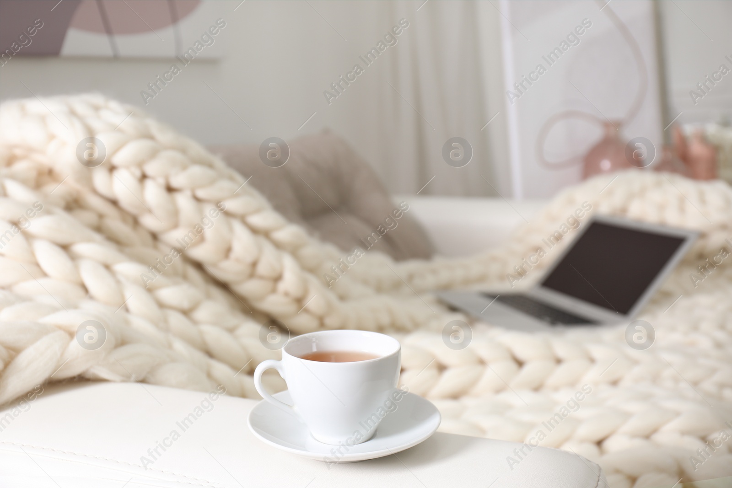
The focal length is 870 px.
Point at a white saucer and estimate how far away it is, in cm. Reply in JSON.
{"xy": [380, 446], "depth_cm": 70.6}
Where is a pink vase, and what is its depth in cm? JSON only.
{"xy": [607, 153], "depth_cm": 202.2}
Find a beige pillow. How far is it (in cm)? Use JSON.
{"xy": [332, 197], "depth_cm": 147.3}
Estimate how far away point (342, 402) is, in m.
0.714
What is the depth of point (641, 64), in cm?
219.6
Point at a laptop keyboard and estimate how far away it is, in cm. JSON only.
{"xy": [540, 310], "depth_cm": 125.2}
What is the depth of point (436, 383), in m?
0.963
